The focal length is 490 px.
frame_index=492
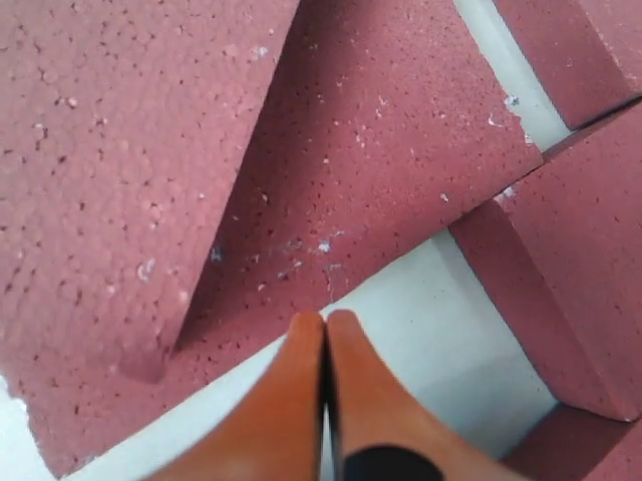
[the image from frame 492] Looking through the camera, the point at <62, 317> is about 131 millimeters away.
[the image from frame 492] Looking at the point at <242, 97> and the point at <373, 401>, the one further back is the point at <242, 97>.
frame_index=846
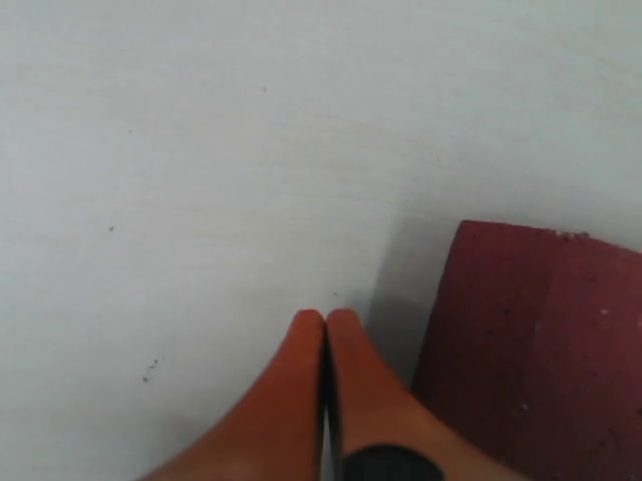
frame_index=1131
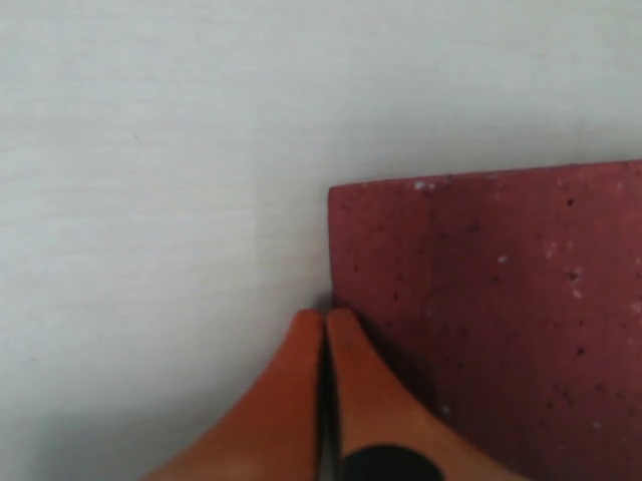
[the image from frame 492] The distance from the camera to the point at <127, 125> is 144 millimeters.
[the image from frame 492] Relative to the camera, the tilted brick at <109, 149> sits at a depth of 141 millimeters.
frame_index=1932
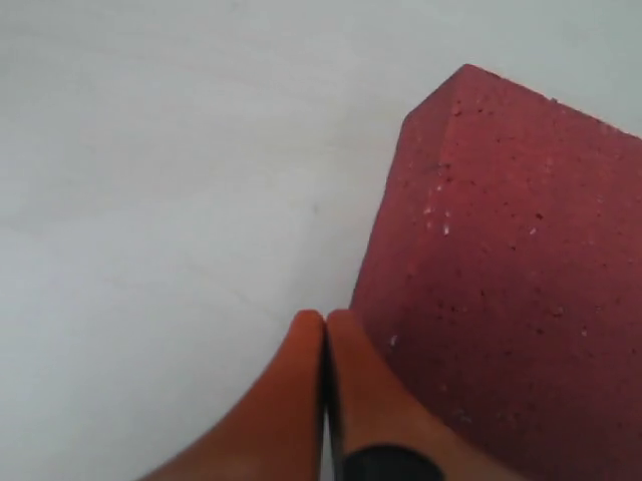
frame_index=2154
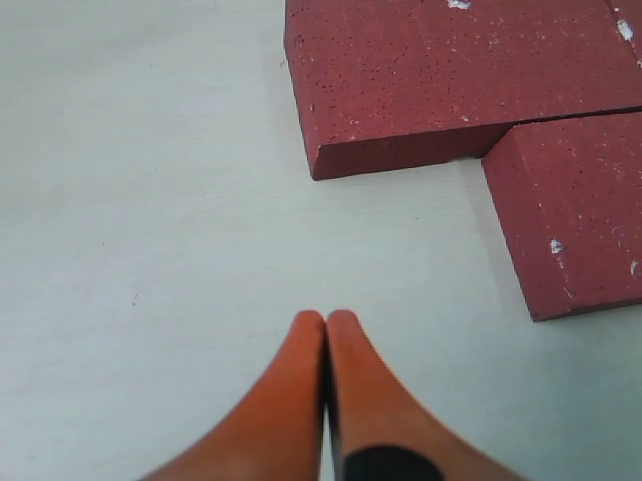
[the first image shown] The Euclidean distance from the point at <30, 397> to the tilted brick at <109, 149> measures 81 millimeters.
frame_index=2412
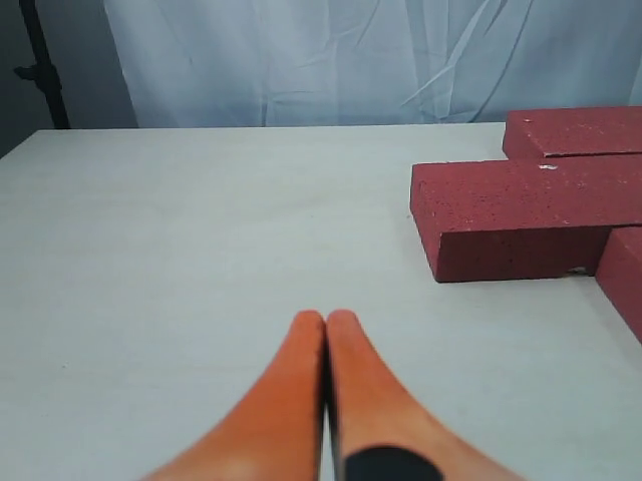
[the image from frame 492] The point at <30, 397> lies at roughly 154 millimeters from the camera.
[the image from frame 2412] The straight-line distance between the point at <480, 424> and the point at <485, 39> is 513 millimeters.
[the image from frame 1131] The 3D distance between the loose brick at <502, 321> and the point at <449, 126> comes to 71 millimeters.
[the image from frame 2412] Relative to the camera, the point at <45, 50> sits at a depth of 660 millimeters.
